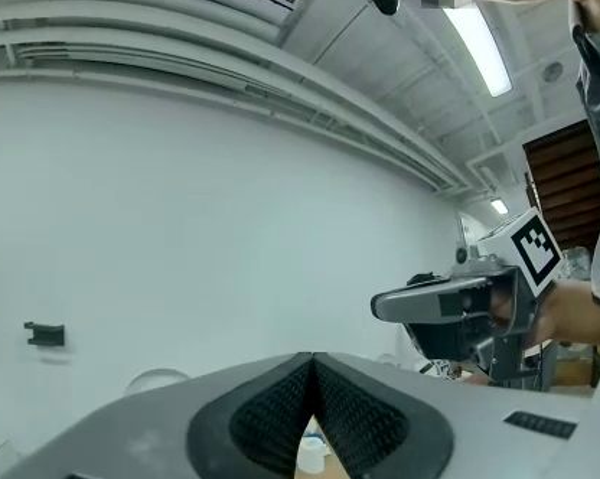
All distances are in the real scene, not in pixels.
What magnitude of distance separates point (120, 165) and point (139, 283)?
0.614 m

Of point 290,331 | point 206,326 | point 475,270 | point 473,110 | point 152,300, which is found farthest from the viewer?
point 473,110

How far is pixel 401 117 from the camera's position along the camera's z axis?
6.282 ft

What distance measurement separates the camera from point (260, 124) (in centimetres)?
143.4

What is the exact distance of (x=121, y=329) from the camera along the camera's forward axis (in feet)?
2.504

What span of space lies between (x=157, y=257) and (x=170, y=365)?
50.7cm

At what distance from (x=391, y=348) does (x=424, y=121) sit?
220.8cm

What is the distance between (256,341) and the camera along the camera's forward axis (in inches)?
41.72

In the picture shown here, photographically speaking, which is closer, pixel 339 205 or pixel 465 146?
pixel 339 205

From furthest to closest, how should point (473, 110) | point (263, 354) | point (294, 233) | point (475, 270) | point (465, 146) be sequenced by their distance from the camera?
point (465, 146)
point (473, 110)
point (294, 233)
point (263, 354)
point (475, 270)

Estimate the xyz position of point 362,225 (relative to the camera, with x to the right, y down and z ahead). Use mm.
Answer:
(506, -113, 1715)

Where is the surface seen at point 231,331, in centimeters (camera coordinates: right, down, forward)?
(-34.4, 45.6, 101.2)

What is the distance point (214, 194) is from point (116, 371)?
99.7 centimetres

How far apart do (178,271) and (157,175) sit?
1.703 feet

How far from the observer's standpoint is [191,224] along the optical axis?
3.434 ft

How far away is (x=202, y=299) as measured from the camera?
986 mm

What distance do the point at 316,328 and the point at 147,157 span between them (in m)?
1.362

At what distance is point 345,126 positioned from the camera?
1.753m

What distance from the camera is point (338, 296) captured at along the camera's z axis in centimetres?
140.8

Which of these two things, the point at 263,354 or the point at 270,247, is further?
the point at 270,247

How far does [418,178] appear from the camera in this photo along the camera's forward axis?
8.452 feet

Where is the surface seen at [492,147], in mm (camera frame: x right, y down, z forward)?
(2315, -1133, 2007)

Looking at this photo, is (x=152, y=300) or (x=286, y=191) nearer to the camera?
(x=152, y=300)
